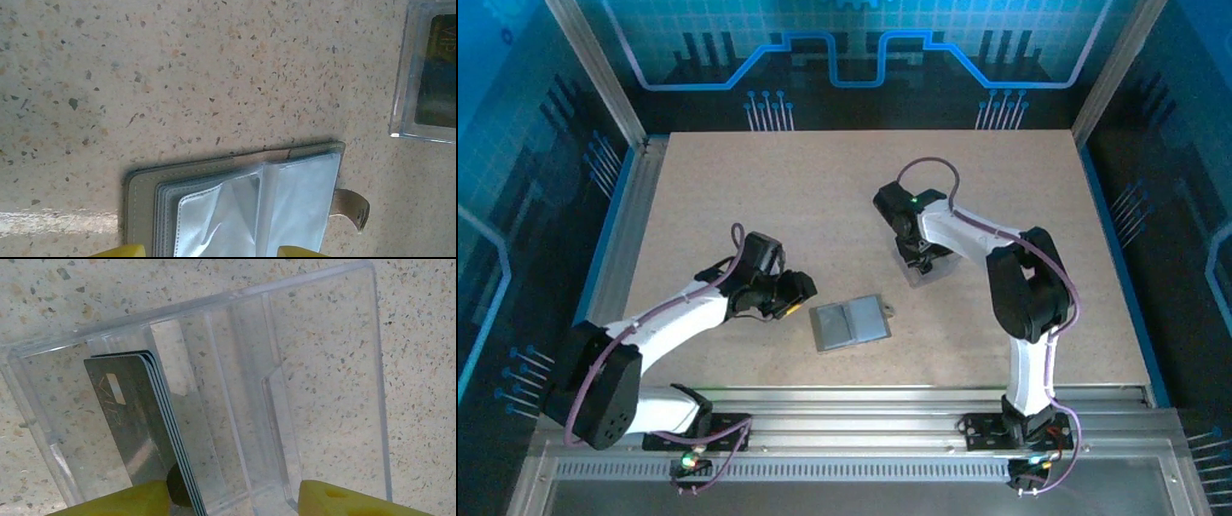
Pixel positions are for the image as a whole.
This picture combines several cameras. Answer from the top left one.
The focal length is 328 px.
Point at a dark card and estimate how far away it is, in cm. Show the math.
Position in the image: (449, 66)
Endpoints: (444, 15), (444, 126)
Apparent size = 126 - 15 = 111 px
True size ≈ 8.3 cm
Depth = focal length · true size / apparent size = 328 · 8.3 / 111 = 24.5 cm
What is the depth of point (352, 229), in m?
0.286
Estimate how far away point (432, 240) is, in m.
0.439
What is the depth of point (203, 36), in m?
0.145
